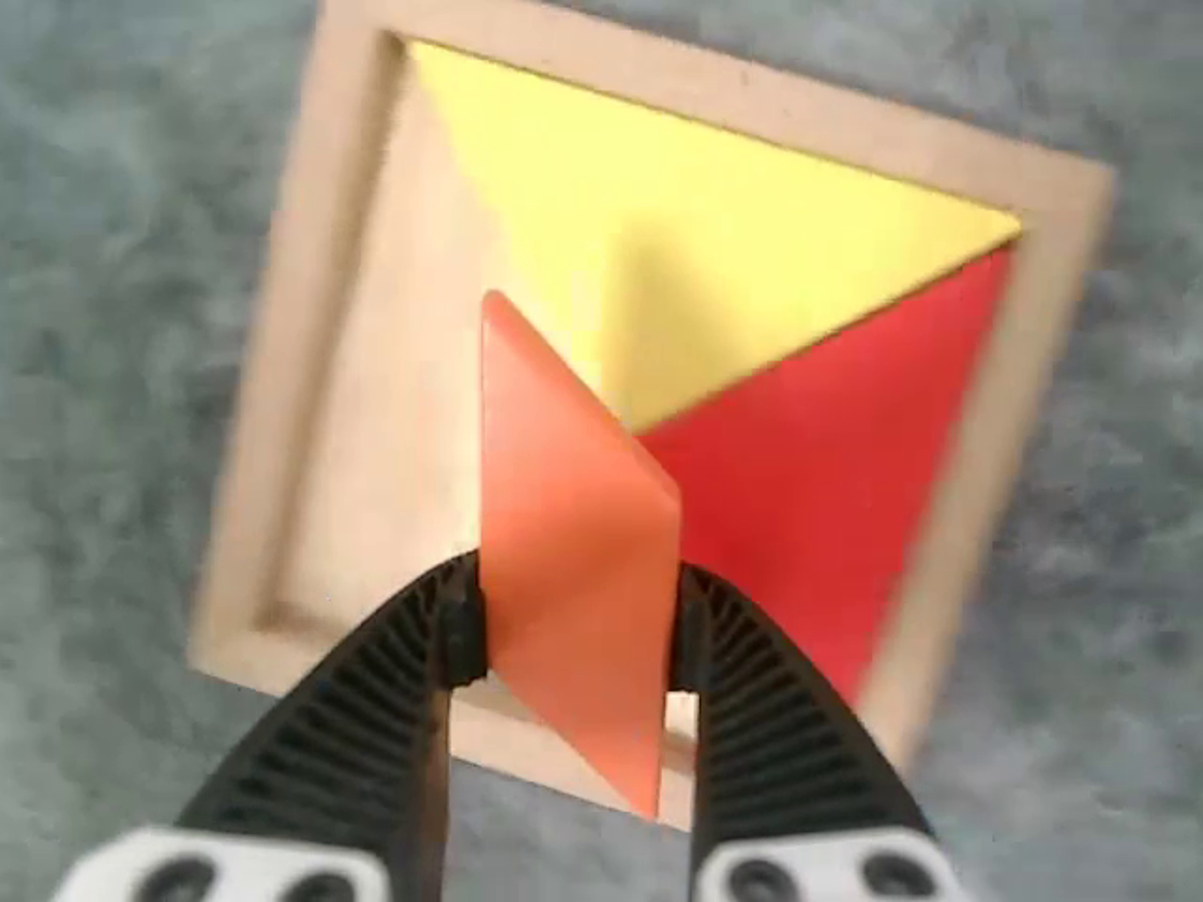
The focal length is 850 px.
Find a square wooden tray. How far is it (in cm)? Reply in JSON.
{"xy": [348, 487], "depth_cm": 14.7}
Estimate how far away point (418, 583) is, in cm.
11.5
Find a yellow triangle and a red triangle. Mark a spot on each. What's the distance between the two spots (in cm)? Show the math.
Yellow triangle: at (687, 252), depth ≈ 13.4 cm
Red triangle: at (803, 468), depth ≈ 13.6 cm
Difference in the image plane ≈ 3.9 cm
Depth difference = 13.6 - 13.4 = 0.2 cm
Straight-line distance = √(difference in the image plane² + depth difference²) = √(3.9² + 0.2²) = 3.9 cm
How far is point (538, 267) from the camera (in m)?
0.14
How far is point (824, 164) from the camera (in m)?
0.13
